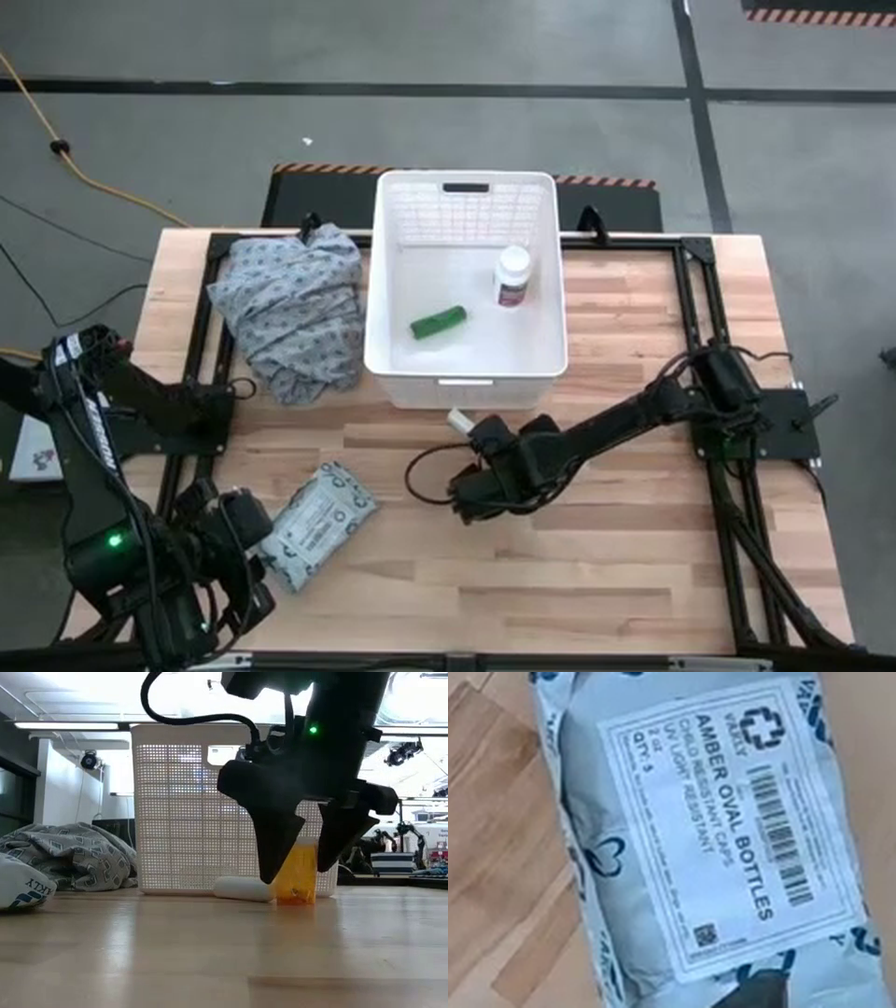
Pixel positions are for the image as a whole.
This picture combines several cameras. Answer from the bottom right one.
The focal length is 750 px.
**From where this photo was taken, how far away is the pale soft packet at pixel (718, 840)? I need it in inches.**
11.1in.

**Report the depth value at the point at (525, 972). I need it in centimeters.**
33.1cm.

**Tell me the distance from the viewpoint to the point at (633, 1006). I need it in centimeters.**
27.8cm.

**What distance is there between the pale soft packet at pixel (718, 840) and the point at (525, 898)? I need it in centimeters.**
9.7cm.

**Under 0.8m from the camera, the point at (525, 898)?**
Yes.

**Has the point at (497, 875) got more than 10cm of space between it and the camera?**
Yes.

